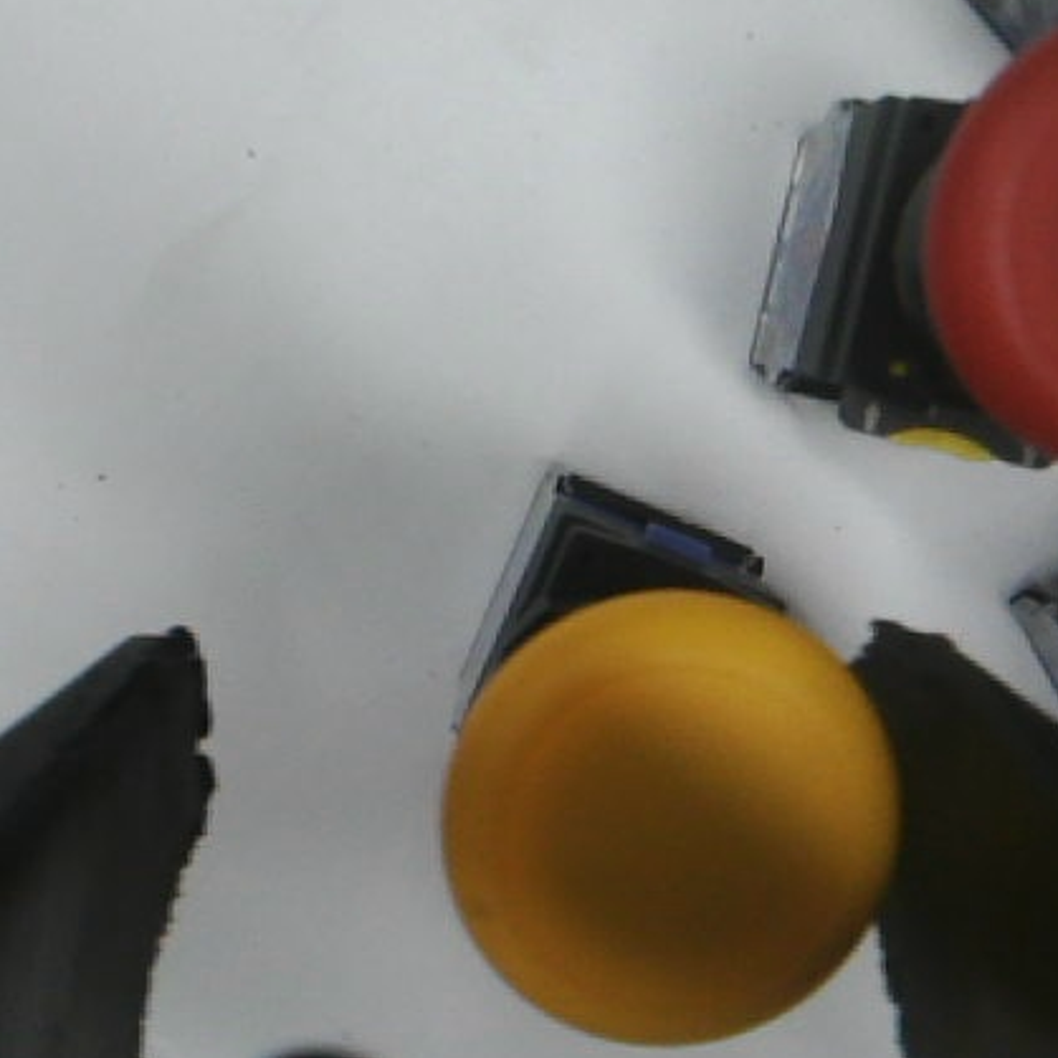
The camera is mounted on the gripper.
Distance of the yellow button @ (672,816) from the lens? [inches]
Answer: 4.0 in.
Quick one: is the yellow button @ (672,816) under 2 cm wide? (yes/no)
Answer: No.
